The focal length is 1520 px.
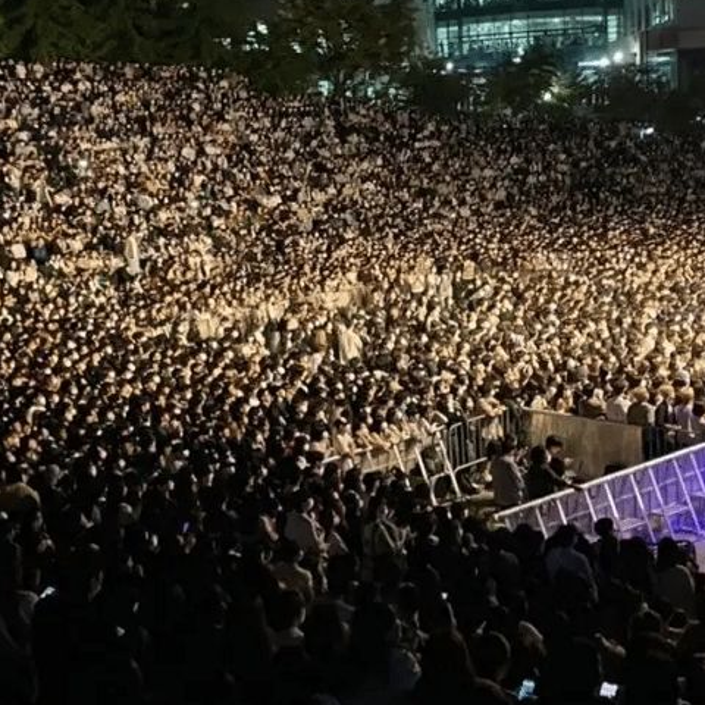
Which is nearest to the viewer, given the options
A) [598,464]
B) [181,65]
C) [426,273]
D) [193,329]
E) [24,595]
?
[24,595]

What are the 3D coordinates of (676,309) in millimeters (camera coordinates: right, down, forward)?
(5486, -736, 25543)

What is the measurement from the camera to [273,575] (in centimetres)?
880

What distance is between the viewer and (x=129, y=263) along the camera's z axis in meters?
26.6

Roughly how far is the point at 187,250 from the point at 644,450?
43.3 ft

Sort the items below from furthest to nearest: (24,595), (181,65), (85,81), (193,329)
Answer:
(181,65), (85,81), (193,329), (24,595)

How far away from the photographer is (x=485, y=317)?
23.6m

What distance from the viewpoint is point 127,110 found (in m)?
33.6

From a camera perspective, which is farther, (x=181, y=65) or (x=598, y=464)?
(x=181, y=65)

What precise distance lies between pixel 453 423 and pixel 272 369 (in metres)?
2.73

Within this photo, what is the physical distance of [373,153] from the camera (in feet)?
122

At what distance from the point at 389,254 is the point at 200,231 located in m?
3.69

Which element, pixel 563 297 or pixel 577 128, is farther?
pixel 577 128

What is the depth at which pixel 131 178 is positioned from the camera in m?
29.8

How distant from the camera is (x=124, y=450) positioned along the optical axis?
45.1ft

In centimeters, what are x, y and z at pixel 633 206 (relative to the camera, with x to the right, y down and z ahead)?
(691, -359, 3711)

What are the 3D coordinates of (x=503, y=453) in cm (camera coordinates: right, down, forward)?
(164, 109, 1645)

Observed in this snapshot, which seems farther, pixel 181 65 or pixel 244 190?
pixel 181 65

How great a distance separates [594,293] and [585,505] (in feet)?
41.4

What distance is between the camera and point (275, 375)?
1819cm

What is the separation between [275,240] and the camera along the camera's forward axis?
29.7 meters

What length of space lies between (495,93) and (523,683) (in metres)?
49.9

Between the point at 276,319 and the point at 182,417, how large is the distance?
29.2ft
